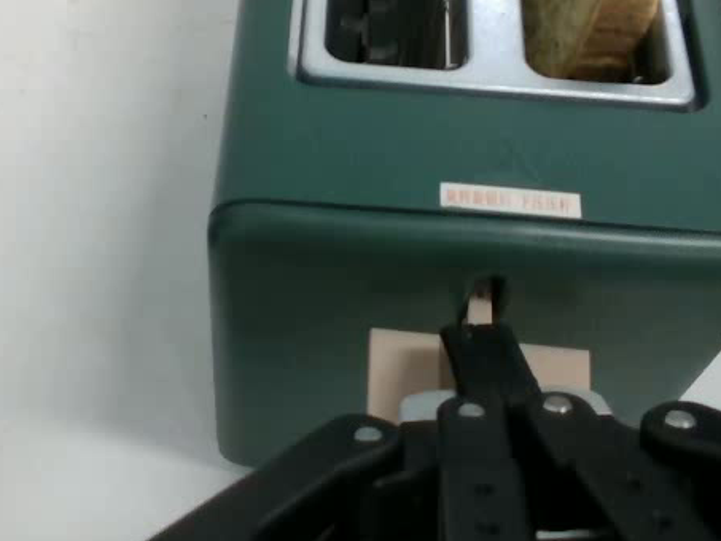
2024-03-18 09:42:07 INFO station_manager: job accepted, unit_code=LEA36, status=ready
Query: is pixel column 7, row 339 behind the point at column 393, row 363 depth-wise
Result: Yes
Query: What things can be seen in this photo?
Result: A green toaster with a piece of bread in one slot, a small printed label, a beige patch on its front, a black gripper and a white surface.
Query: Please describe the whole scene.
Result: A dark green toaster with a silver-coloured top frame sits on a white surface, with what looks like bread in one of its slots. A black gripper with round metal screws reaches in from the bottom of the view towards the front of the toaster. A white label with red writing is stuck near the toaster's top front edge.
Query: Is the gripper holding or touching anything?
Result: It appears to be at the lever on the front of the toaster, though its fingers hide most of the contact.
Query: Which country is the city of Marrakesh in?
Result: Marrakesh is in Morocco.
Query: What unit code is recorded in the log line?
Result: LEA36
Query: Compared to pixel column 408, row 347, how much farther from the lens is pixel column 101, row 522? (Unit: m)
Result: By about 0.102 m.
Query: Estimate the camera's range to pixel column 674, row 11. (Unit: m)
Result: The depth is 0.238 m.
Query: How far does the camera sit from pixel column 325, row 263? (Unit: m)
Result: 0.206 m or so.
